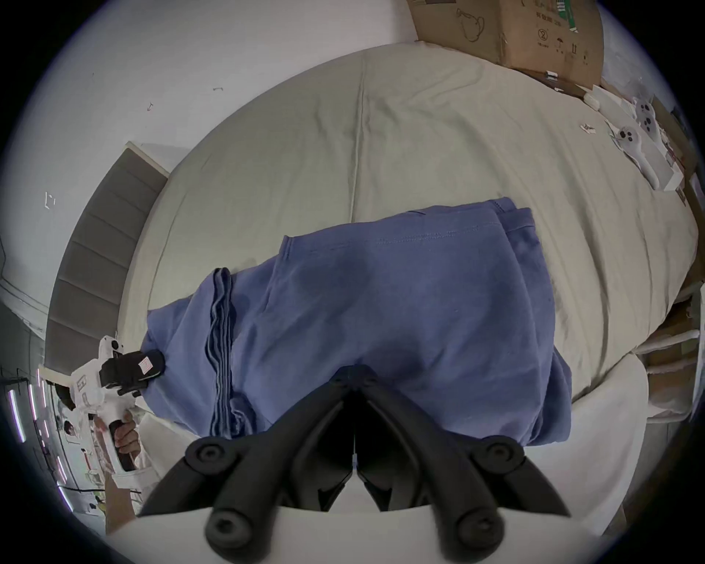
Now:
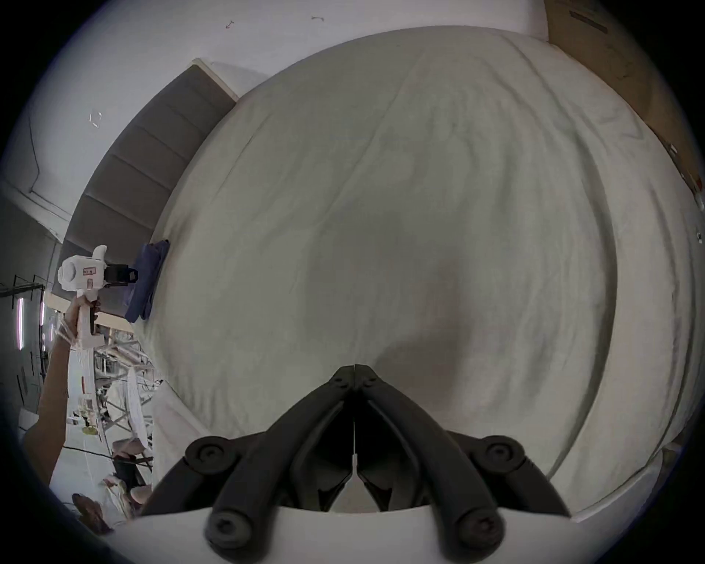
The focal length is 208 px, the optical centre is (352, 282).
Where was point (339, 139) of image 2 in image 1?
[216, 207]
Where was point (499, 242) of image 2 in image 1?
[276, 239]
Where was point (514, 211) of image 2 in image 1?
[288, 215]
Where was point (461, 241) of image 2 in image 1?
[258, 248]
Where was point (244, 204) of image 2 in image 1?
[173, 265]
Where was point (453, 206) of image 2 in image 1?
[257, 230]
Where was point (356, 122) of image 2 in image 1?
[226, 191]
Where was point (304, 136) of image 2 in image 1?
[201, 209]
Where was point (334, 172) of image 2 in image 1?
[211, 231]
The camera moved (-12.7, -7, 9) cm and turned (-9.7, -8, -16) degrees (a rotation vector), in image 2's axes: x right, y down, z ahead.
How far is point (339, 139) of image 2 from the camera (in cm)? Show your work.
In image 1: (216, 207)
Lens distortion: too large to triangulate
Depth ≈ 20.2 cm
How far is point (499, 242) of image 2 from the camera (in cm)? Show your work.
In image 1: (276, 239)
Lens distortion: too large to triangulate
Depth ≈ 11.4 cm
